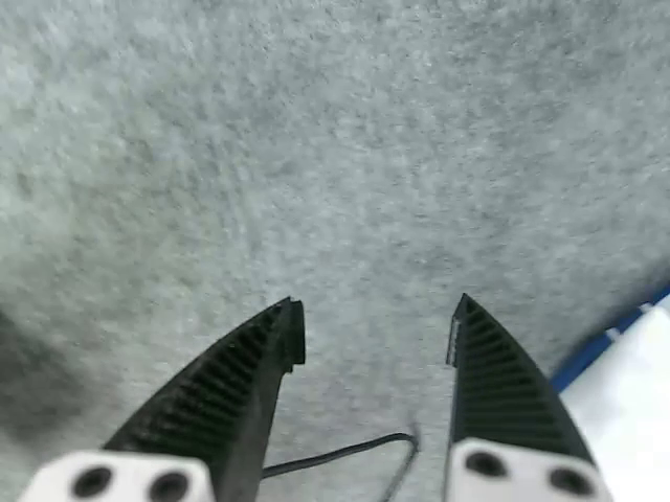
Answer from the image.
From the camera, how far is the spot at pixel x=595, y=389? Round it. -> 28 centimetres.
Estimate the real-world distance between the spot at pixel x=595, y=389 and the spot at pixel x=378, y=450. Round it. -> 13 centimetres.
Taking 60 centimetres as the threshold, is the spot at pixel x=522, y=272 beyond it from the camera? (yes/no) -> No.
how far is it the spot at pixel x=522, y=272 to the spot at pixel x=452, y=111
Round it. -> 9 centimetres.
Judge whether the spot at pixel x=227, y=275 lies more than 13 centimetres away from the camera. (yes/no) -> Yes.
